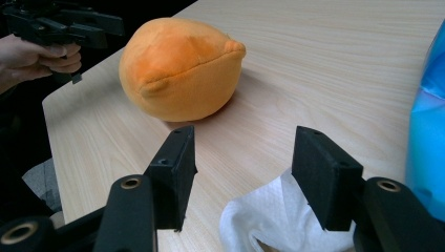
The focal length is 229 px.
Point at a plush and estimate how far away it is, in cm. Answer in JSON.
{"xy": [179, 68], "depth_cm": 20.1}
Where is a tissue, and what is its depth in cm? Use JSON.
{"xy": [267, 220], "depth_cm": 15.8}
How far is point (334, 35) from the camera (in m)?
0.299
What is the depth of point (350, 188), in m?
0.071
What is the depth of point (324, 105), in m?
0.223
